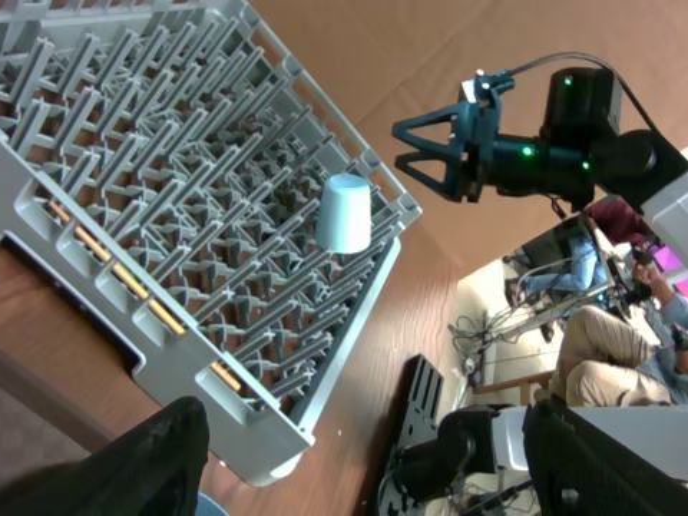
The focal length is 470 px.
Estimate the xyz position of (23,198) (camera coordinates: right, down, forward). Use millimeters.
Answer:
(-237, -44, 356)

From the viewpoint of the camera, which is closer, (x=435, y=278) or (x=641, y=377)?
(x=435, y=278)

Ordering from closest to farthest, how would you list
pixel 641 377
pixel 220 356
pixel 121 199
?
pixel 220 356 → pixel 121 199 → pixel 641 377

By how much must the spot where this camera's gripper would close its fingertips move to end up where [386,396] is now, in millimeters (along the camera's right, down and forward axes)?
(55, 158, 549)

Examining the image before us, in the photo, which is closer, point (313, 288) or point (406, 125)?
point (406, 125)

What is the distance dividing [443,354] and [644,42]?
607 millimetres

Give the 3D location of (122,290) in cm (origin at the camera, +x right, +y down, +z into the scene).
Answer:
(-17.4, 2.5, 37.7)

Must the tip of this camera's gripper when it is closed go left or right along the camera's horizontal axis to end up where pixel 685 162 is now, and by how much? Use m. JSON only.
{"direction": "right", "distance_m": 0.285}

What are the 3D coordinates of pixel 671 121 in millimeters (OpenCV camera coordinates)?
(557, -233, 754)

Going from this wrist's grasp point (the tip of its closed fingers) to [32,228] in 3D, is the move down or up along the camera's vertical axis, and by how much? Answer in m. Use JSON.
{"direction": "up", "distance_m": 0.056}

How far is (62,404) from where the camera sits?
368 millimetres

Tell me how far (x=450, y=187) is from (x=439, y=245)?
516 millimetres

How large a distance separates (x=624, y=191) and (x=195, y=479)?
437 millimetres

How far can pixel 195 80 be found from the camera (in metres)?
0.636

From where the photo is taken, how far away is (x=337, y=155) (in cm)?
76.2

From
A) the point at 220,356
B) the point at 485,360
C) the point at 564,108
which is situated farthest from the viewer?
the point at 485,360

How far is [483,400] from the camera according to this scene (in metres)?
2.373

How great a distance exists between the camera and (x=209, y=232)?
18.01 inches

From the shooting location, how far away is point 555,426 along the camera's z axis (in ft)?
0.274

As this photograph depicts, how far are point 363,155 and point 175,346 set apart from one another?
47.8 cm

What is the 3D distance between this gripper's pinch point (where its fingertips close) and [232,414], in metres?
0.336

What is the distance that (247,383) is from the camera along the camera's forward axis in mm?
378

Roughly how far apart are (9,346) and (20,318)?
0.024 meters

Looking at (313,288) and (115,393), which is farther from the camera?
(313,288)

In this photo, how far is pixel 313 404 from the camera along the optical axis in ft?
1.660

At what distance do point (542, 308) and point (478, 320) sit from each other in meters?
0.407

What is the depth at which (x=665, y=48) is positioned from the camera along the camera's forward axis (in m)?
0.708
